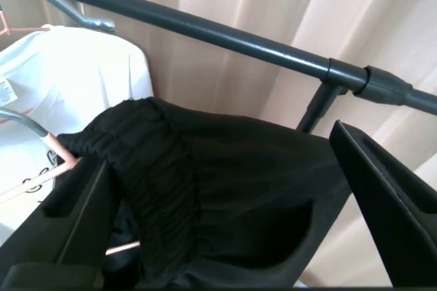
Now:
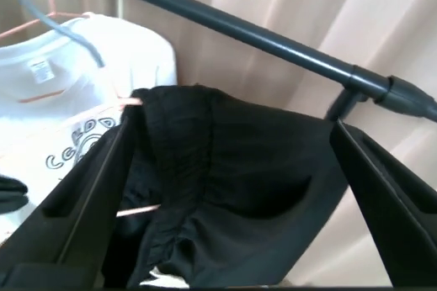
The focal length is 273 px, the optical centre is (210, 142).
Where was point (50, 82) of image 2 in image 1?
[14, 103]
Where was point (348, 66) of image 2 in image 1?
[324, 60]
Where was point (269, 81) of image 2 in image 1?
[245, 78]
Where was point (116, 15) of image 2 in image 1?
[80, 25]
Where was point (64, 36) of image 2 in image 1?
[23, 53]
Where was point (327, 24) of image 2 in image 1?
[299, 17]
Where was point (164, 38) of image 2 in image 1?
[133, 44]
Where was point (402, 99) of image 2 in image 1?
[380, 89]
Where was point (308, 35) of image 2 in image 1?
[280, 30]
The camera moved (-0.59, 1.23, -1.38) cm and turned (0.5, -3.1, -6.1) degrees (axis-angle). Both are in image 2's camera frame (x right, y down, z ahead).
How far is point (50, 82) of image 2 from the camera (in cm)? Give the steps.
Match in image 1: (14, 103)
Lens distortion: small
Without the rotation = (14, 103) rotated by (-0.5, 3.1, 6.1) degrees = (41, 88)
Parallax in x = 41 − 50 = -9 px, too small to triangulate
Estimated depth ≈ 48.3 cm
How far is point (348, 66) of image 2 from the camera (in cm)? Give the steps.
Match in image 1: (324, 60)
Lens distortion: small
Without the rotation = (324, 60) rotated by (-0.5, 3.1, 6.1) degrees = (350, 74)
Parallax in y = 74 − 66 = 8 px, too small to triangulate
Estimated depth ≈ 27.9 cm
